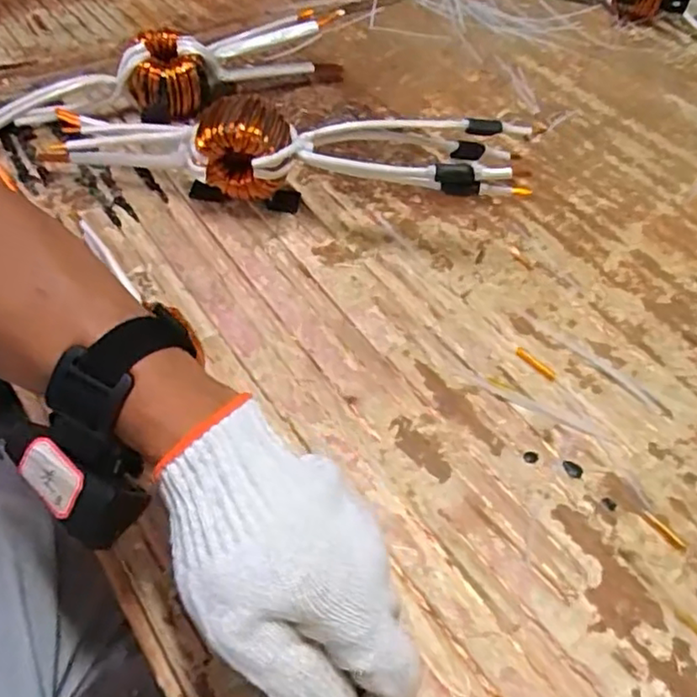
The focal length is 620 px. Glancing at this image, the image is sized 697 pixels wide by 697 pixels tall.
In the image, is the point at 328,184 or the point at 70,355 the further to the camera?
the point at 328,184

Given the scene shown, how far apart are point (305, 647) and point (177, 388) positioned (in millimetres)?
119

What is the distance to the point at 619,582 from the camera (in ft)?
1.35

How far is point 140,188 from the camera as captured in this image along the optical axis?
0.58m

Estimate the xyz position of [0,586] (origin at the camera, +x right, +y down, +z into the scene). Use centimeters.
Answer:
(-22.7, 15.3, 43.4)

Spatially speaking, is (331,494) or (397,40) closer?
(331,494)

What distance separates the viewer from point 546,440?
1.526ft

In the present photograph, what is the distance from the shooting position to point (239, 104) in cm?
53.4

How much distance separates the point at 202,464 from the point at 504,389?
0.29 metres

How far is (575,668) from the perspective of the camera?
0.38 m

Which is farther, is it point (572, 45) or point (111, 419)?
point (572, 45)

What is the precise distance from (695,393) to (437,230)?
0.26 metres

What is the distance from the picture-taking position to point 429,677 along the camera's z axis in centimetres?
37.4

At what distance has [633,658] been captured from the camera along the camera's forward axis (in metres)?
0.39

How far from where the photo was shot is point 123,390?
0.28 m

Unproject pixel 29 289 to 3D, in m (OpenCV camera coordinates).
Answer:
(-0.145, -0.028, 0.286)

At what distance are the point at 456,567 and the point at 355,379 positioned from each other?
150 mm

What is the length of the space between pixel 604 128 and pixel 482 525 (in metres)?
0.52

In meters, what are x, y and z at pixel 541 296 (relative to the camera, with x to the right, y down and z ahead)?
(0.171, -0.047, 0.548)

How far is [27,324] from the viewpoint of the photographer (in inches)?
11.10

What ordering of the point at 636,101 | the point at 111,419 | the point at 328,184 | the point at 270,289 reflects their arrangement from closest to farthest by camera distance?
the point at 111,419 < the point at 270,289 < the point at 328,184 < the point at 636,101

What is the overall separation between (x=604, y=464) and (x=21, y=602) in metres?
0.41

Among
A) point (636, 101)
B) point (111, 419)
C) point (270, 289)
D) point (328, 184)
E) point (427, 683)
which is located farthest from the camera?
point (636, 101)
